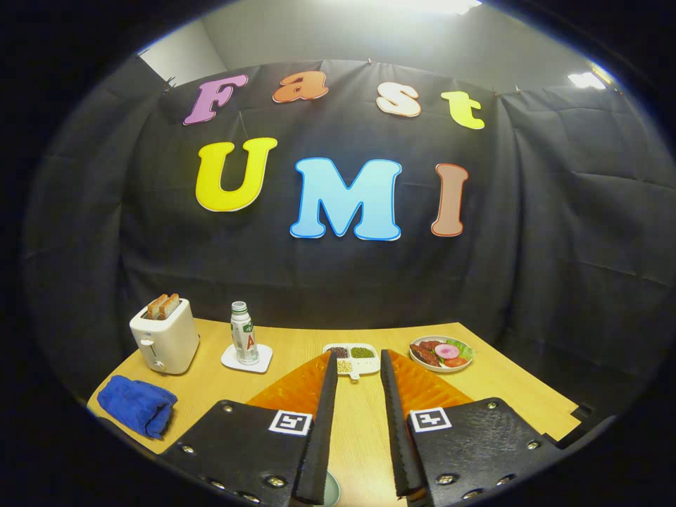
The distance from pixel (407, 129) to the white coaster @ (234, 359) is 43.1 inches.
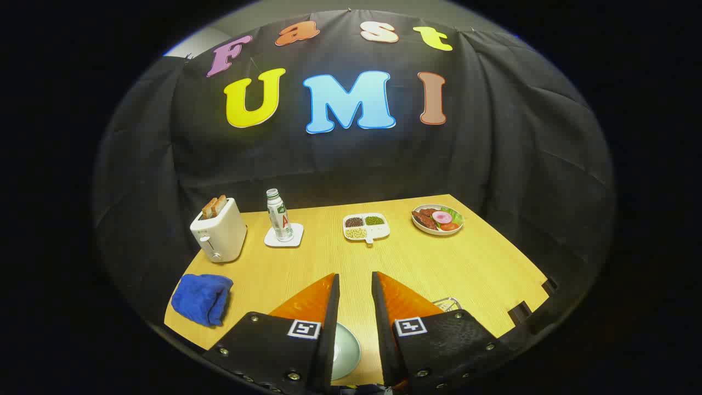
The distance from the divided dish @ (366, 226) to the coaster @ (283, 237) is 11.8 inches.
